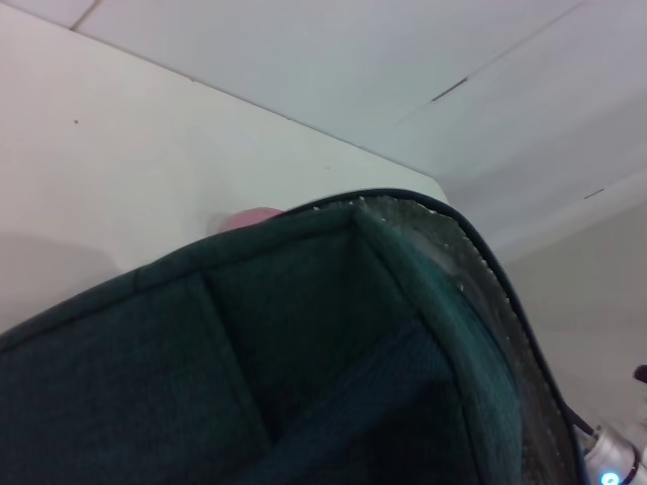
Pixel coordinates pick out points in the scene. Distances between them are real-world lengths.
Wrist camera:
[request] Distance from the point at (x=206, y=95) to the point at (x=114, y=183)?
[reply] roughly 6.4 inches
[request] How far does the point at (x=587, y=42) lie from the point of view of this shot?
[reply] roughly 26.1 inches
[request] What is the true 3D distance from the point at (x=466, y=101) to the point at (x=640, y=139)?
[reply] roughly 19.0 inches
